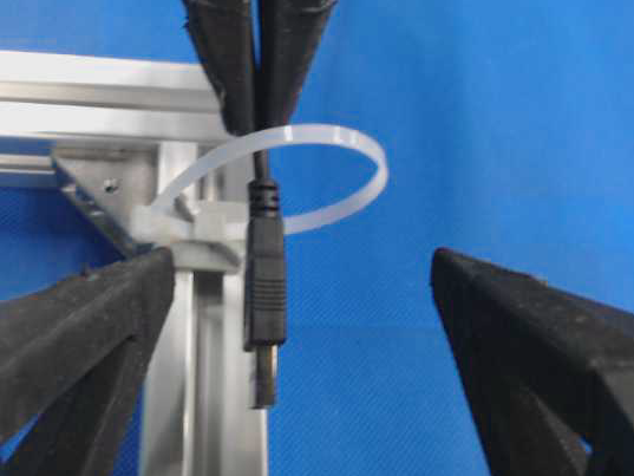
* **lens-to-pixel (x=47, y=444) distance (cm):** 11.3
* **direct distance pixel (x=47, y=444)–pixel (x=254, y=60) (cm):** 9.2
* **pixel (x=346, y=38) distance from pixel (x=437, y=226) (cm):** 8.4
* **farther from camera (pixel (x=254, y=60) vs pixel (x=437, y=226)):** pixel (x=437, y=226)
